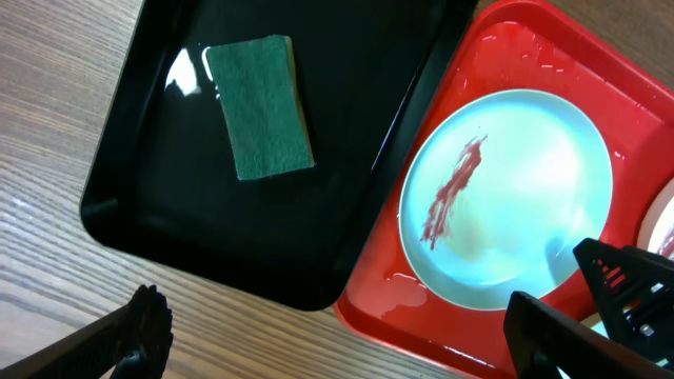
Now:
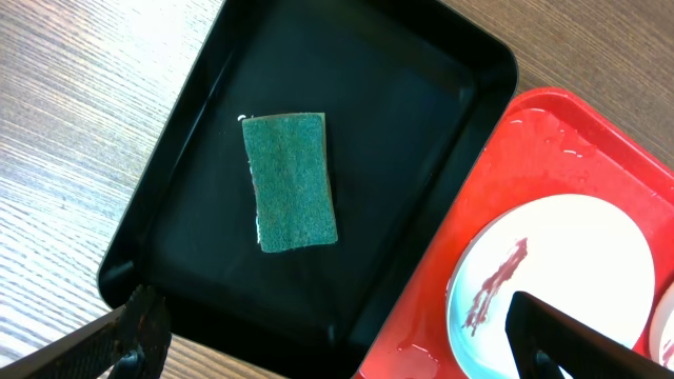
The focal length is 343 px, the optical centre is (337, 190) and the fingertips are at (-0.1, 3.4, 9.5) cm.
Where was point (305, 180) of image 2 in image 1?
[275, 105]
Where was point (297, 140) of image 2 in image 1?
[263, 64]
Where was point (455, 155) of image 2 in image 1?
[426, 74]
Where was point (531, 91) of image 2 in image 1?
[500, 1]
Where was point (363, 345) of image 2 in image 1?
[345, 271]
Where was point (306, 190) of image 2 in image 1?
[277, 115]
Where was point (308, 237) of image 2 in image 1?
[283, 163]
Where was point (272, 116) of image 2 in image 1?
[235, 42]
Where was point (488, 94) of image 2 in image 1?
[454, 7]
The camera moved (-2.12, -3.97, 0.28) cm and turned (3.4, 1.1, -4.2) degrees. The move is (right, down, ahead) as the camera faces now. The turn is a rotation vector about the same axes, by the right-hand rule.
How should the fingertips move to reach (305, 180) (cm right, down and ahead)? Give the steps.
In image 1: (275, 105)
Lens distortion: small
Corrected for the turn = (275, 105) rotated by (-3.4, -1.1, 4.2) degrees = (275, 122)
Disparity in y = 122 − 180 = -58 px
Pixels from centre = 122 − 190 = -68 px
Depth = (focal length × move down − pixels from centre × move ahead) ÷ disparity = (343 × (-3.97) − (-68) × 0.28) ÷ (-58) = (-1361.71 − (-19.04)) ÷ (-58) = -1342.67 ÷ (-58) = 23.1 cm
Right of the camera = (x − centre x) × depth ÷ focal length = (305 − 337) × 23.1 ÷ 343 = -2.2 cm
Down from the camera = (y − centre y) × depth ÷ focal length = (180 − 190) × 23.1 ÷ 343 = -0.7 cm
From the fingertips = (right, down, depth) − fingertips = (-2.2, -0.7, 23.1) − (-0.1, 3.4, 9.5) = (-2.1, -4.1, 13.6) cm
Between the fingers? no
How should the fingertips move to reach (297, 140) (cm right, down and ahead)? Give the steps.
In image 1: (263, 64)
Lens distortion: small
Corrected for the turn = (263, 64) rotated by (-3.4, -1.1, 4.2) degrees = (266, 81)
Disparity in y = 81 − 140 = -59 px
Pixels from centre = 81 − 190 = -109 px
Depth = (focal length × move down − pixels from centre × move ahead) ÷ disparity = (343 × (-3.97) − (-109) × 0.28) ÷ (-59) = (-1361.71 − (-30.52)) ÷ (-59) = -1331.19 ÷ (-59) = 22.6 cm
Right of the camera = (x − centre x) × depth ÷ focal length = (297 − 337) × 22.6 ÷ 343 = -2.6 cm
Down from the camera = (y − centre y) × depth ÷ focal length = (140 − 190) × 22.6 ÷ 343 = -3.3 cm
From the fingertips = (right, down, depth) − fingertips = (-2.6, -3.3, 22.6) − (-0.1, 3.4, 9.5) = (-2.5, -6.7, 13.1) cm
Between the fingers? no
